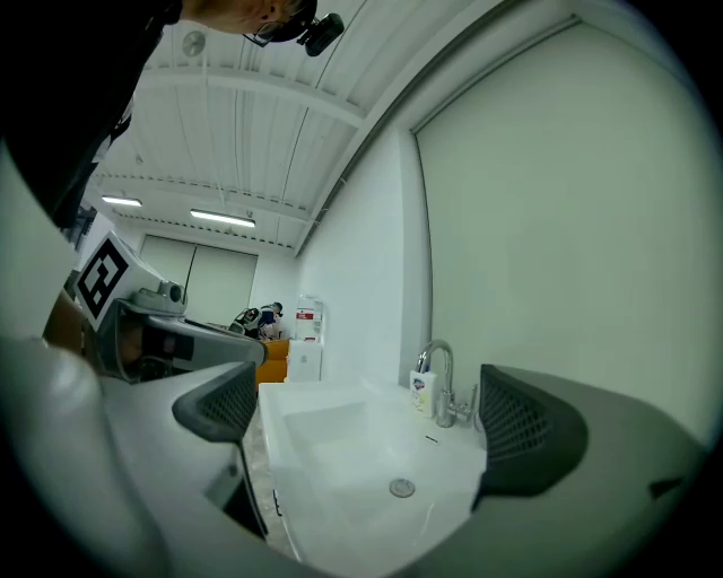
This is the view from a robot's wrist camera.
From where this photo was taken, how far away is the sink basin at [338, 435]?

Approximately 0.431 m.

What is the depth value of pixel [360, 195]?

Its depth is about 1.335 m.

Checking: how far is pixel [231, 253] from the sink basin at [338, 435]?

Best guess: 4.525 m.

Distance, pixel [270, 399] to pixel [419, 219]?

Approximately 1.026 m.

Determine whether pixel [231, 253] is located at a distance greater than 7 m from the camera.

No.

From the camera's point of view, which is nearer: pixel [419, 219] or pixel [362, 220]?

I'd say pixel [419, 219].

